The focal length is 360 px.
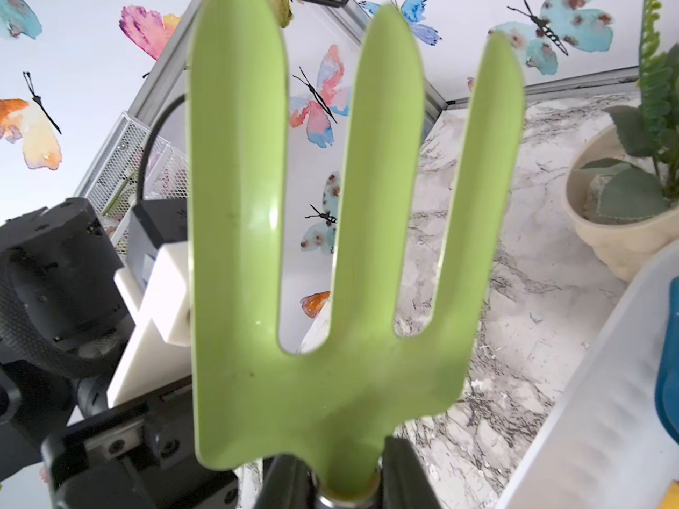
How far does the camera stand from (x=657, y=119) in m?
0.225

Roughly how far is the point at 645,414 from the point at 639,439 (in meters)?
0.016

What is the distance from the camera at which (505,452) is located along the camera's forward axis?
0.972 feet

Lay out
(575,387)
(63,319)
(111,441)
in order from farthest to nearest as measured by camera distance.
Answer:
1. (575,387)
2. (63,319)
3. (111,441)

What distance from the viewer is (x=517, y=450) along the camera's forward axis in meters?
0.289

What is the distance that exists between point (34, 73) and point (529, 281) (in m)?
0.650

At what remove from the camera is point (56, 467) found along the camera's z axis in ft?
0.399

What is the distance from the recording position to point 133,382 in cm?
14.0

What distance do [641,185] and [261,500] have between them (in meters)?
0.255

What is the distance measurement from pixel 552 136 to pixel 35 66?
0.655 metres

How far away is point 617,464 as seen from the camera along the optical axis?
238mm

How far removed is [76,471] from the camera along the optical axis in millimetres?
124

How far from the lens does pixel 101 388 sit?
166mm

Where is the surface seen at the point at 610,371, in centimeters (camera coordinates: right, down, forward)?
(16.7, 6.7, 22.4)

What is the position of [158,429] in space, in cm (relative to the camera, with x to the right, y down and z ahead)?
(-6.8, 6.1, 13.3)

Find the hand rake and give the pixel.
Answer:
[320,385]

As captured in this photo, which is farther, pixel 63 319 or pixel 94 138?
pixel 94 138

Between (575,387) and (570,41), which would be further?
(570,41)
